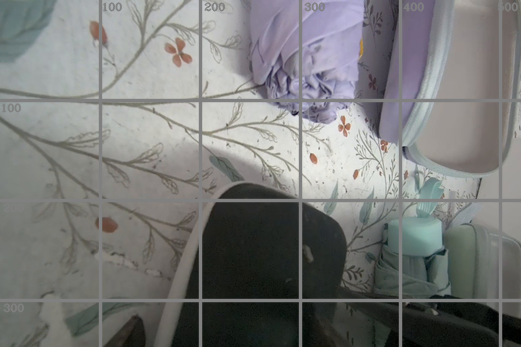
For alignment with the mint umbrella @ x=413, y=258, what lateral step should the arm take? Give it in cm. 14.4 cm to the right
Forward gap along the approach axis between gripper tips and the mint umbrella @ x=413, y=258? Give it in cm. Approx. 7.8 cm
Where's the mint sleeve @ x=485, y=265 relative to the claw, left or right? Right
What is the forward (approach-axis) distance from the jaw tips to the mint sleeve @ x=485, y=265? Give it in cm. Approx. 10.1 cm
